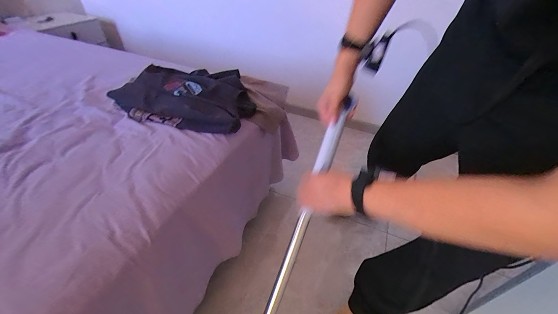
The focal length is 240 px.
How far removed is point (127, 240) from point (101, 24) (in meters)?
2.18

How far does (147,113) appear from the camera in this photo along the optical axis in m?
0.69

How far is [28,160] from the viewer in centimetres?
53.9

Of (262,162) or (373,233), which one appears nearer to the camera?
(262,162)

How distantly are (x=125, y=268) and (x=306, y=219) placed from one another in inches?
13.71

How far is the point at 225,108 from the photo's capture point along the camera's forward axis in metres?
0.73

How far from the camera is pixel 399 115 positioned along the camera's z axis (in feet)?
1.99

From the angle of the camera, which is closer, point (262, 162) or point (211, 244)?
point (211, 244)

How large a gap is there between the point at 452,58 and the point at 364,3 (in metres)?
0.20

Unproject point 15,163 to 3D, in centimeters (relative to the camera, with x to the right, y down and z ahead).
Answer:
(-57.7, 1.5, 52.3)

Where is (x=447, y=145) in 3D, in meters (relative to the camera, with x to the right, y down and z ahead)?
(0.332, -0.024, 0.472)

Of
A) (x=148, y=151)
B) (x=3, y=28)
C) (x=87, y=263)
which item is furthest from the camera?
(x=3, y=28)

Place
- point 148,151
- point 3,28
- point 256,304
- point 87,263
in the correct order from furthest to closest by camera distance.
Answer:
point 3,28 → point 256,304 → point 148,151 → point 87,263

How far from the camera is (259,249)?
1055mm

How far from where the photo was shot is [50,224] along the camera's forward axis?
439mm

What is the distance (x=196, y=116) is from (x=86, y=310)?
1.614 ft

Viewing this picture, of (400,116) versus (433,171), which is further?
(433,171)

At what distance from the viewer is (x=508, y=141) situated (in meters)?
0.36

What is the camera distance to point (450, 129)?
1.494ft

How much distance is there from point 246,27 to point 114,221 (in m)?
0.73

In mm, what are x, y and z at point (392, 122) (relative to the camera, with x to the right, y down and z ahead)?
(304, -92, 642)

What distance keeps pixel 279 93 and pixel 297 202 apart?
66.9cm

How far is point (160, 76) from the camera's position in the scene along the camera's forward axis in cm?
79.0
